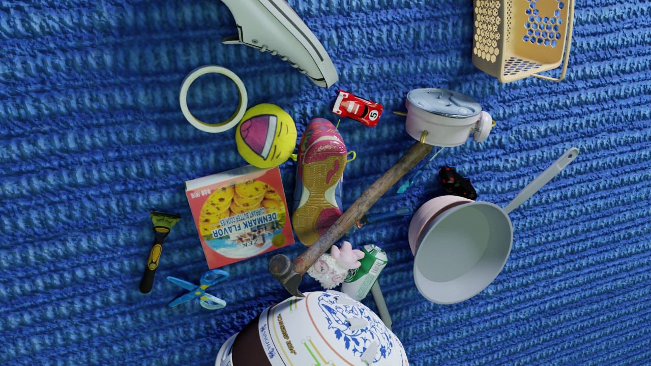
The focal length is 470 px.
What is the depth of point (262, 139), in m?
0.665
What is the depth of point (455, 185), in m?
0.841
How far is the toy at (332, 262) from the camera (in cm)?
81.4
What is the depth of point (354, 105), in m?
0.727
